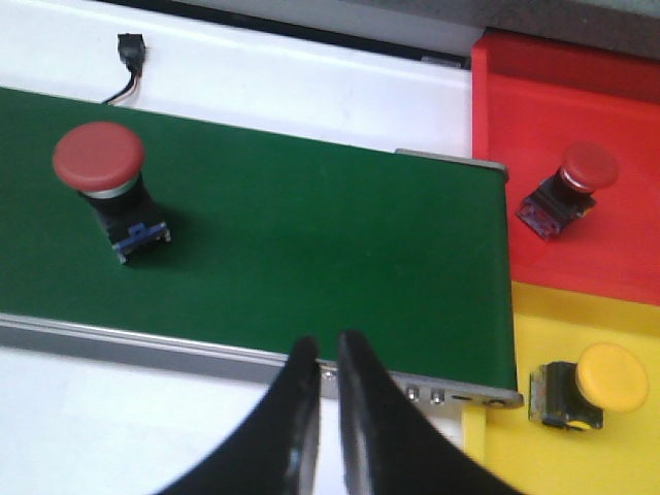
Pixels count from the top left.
Could you estimate how far the red tray near (543,95) is from the camera in inches? Digits only.

18.9

left/right + up/down from the tool axis to the red tray near (543,95)
In inches, please.

right 7.8; up 1.0

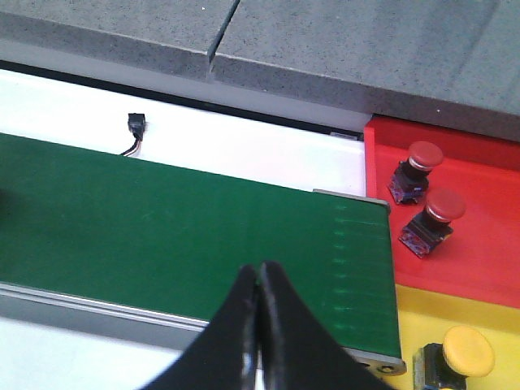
Could you estimate how far the yellow button near (468,351) is from the camera in inches? Digits only.

11.8

left/right + up/down from the tool axis to the yellow button near (468,351)
In inches, please.

right 6.0; down 5.9

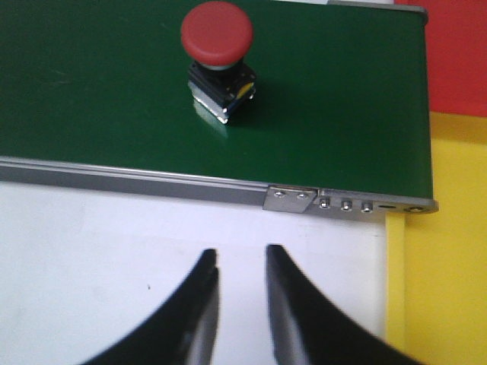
Could you estimate how far the red button is from the camera in inches? Digits only.

7.5

left/right + up/down from the tool axis to the red button
In inches, please.

left 0.6; up 2.8

